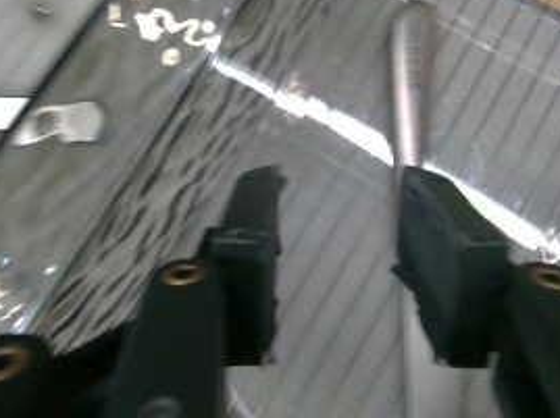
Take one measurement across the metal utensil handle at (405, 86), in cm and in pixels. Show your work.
Physical size ~ 1.5 cm
Edge pixels: (392, 86), (429, 86)
Apparent size = 429 - 392 = 37 px
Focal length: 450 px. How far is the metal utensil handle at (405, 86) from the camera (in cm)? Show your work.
Distance from the camera = focal length * physical size / apparent size = 450 * 1.5 / 37 = 18.2 cm
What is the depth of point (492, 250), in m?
0.069
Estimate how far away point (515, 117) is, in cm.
18.1
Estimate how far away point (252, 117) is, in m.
0.183
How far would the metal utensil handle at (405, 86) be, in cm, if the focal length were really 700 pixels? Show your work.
Distance from the camera = focal length * physical size / apparent size = 700 * 1.5 / 37 = 28.4 cm
